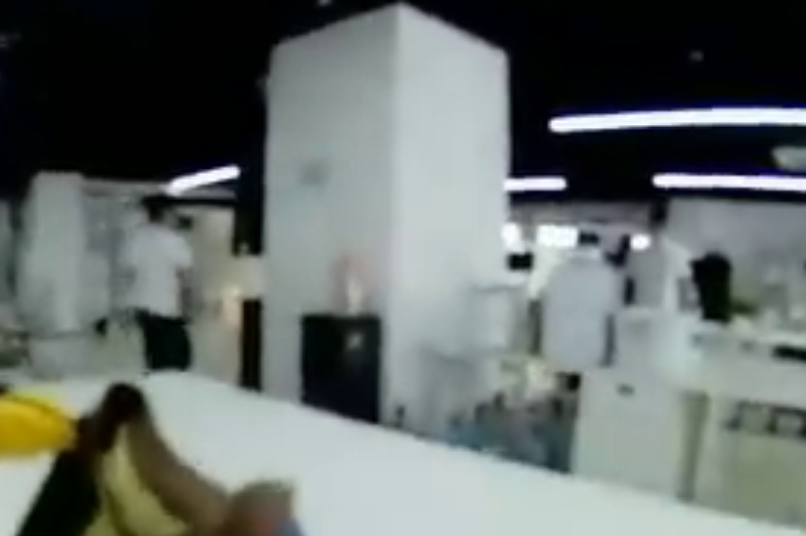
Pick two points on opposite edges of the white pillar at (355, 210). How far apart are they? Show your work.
Physical size ≈ 137.0 cm
Edge pixels: (265, 210), (505, 210)
Size in pixels = 505 - 265 = 240 px
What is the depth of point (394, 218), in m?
2.850
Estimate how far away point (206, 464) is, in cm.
112.0
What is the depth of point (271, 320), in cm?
344.1
